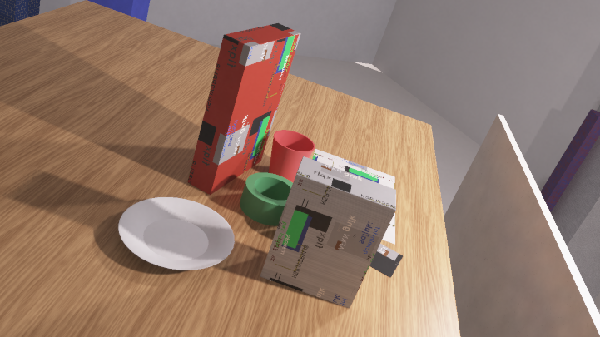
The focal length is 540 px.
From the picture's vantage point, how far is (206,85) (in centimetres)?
147.5

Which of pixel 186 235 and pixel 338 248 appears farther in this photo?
pixel 186 235

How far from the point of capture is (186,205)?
3.140ft

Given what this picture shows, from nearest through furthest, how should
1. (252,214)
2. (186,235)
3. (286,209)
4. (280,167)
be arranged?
(286,209) < (186,235) < (252,214) < (280,167)

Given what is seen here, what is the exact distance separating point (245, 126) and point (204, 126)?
0.08 metres

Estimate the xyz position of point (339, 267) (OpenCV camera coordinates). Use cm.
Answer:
(6.1, 15.5, 84.5)

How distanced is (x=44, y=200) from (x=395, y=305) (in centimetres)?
60.2

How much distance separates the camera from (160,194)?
38.95 inches

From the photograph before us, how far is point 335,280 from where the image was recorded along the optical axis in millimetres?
857

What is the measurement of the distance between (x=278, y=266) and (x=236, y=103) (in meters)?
0.29

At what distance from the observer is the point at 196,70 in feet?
5.07

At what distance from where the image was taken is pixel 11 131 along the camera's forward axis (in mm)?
1018

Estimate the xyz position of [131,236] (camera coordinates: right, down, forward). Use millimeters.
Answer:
(-262, 106, 849)

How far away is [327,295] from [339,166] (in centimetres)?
47.8

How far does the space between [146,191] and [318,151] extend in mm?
487

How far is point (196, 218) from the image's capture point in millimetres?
946

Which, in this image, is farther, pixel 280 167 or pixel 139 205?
pixel 280 167

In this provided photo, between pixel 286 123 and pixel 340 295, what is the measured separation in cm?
64.7

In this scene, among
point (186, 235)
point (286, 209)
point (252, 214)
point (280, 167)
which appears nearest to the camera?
point (286, 209)

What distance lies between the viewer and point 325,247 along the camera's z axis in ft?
2.73

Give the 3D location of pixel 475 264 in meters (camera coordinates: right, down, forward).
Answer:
(0.475, 0.259, 1.453)

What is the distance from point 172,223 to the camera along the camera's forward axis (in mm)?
923

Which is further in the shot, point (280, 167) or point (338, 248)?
point (280, 167)
